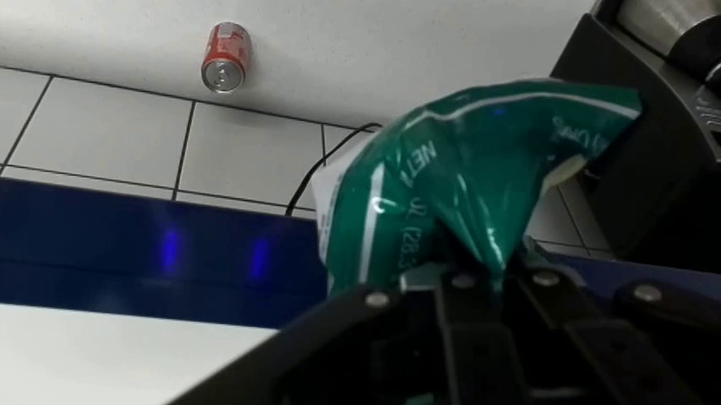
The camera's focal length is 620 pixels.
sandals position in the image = Sandals not found
